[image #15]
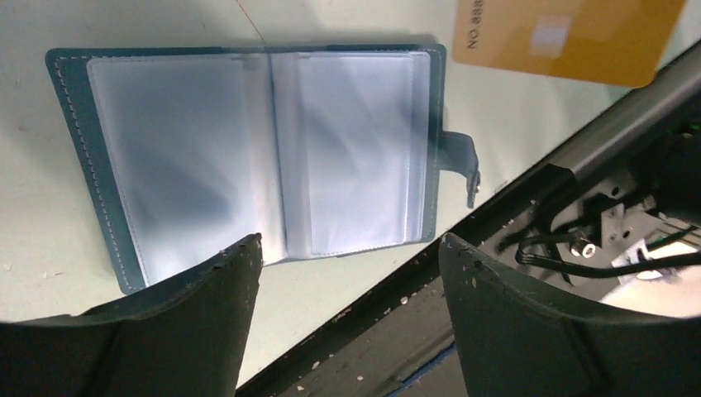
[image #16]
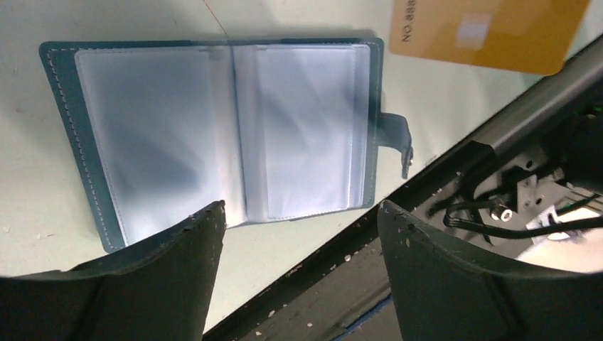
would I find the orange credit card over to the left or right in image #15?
Right.
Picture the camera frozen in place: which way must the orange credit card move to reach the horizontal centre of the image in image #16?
Left.
